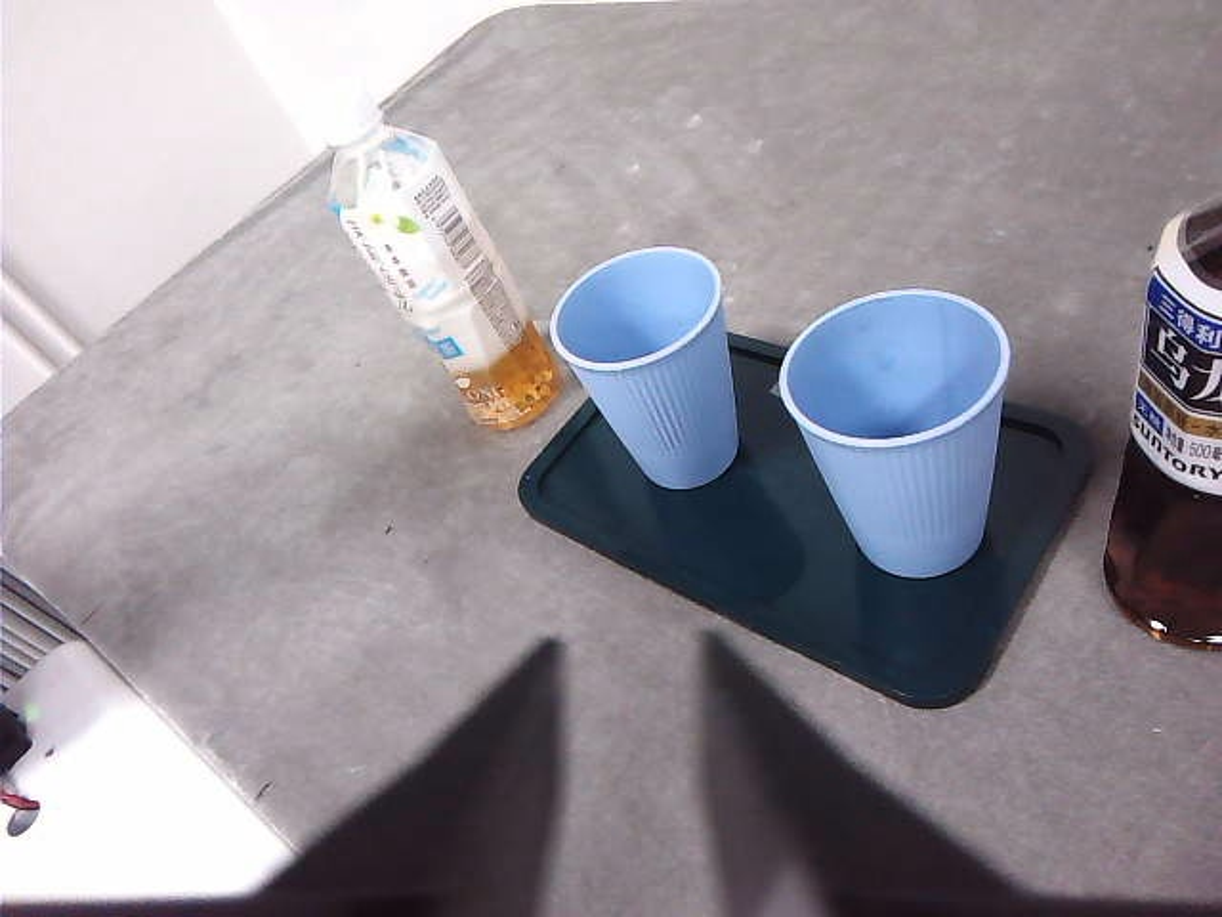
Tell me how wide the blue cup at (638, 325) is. roughly 7.1 cm
